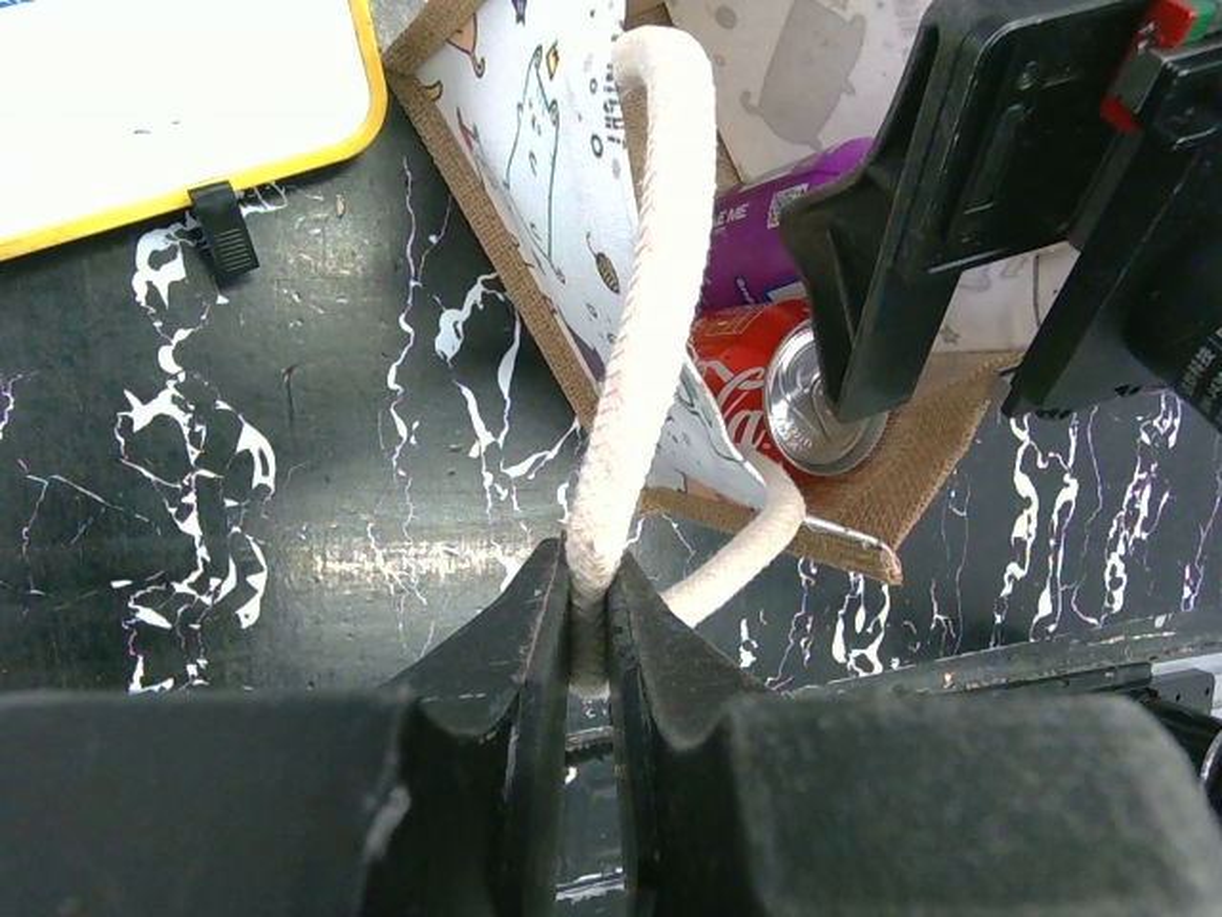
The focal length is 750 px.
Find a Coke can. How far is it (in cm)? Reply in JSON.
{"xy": [757, 358], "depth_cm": 24.2}
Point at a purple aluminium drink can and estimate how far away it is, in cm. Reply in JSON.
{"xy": [749, 272], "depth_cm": 28.7}
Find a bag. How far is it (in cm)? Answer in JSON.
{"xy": [506, 90], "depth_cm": 21.4}
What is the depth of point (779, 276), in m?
0.272
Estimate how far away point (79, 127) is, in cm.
21.4
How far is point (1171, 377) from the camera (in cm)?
15.0
